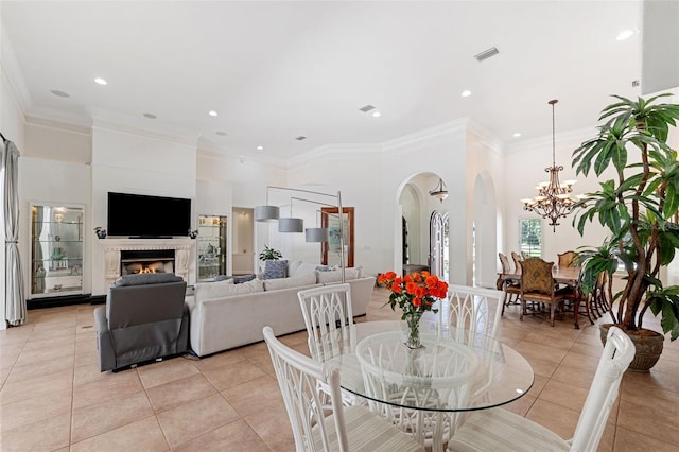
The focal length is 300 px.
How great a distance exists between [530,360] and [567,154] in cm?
600

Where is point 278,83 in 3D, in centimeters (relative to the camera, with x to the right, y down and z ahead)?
(-98, -229, 481)

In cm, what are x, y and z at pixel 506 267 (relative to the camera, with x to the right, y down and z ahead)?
(339, 85, 609)

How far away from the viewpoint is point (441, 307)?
595 cm

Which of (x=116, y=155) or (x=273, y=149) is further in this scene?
(x=273, y=149)

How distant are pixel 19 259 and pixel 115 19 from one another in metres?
3.98

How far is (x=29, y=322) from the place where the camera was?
4777mm

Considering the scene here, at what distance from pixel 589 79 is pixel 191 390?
6.71 m

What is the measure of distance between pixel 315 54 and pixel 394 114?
244 centimetres

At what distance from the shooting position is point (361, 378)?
67.5 inches

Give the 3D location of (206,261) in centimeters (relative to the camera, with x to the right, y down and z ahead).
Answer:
(-340, 91, 764)

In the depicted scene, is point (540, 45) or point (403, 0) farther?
point (540, 45)

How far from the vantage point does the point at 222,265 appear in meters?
7.87

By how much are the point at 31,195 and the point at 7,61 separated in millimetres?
2609

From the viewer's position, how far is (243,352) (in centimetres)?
359

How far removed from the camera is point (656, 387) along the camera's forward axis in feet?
9.28

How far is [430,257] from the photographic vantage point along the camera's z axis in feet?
32.2

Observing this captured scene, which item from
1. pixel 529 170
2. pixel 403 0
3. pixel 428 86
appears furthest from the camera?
pixel 529 170

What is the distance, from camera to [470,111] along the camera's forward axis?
19.2ft

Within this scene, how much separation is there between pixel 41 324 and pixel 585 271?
7531 millimetres

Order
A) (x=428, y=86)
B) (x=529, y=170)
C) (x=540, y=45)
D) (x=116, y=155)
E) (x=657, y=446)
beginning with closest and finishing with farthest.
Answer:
(x=657, y=446) → (x=540, y=45) → (x=428, y=86) → (x=116, y=155) → (x=529, y=170)

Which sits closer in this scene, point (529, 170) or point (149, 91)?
point (149, 91)

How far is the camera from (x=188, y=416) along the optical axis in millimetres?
2367
